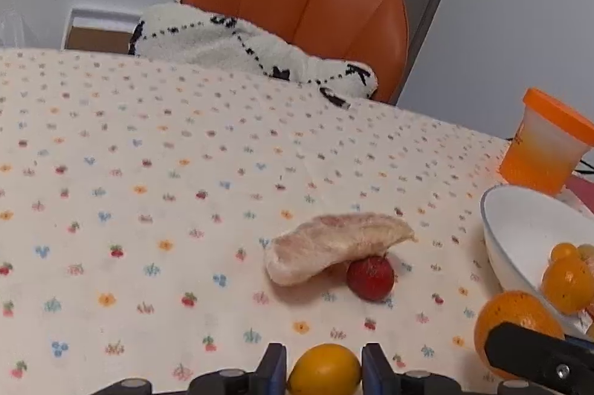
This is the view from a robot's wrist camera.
* **the red berry depth estimate:** 22 cm
* **deeper object, the yellow-orange kumquat vs the bench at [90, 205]:** the bench
* **the pale pinkish pomelo segment z distance from camera:** 22 cm
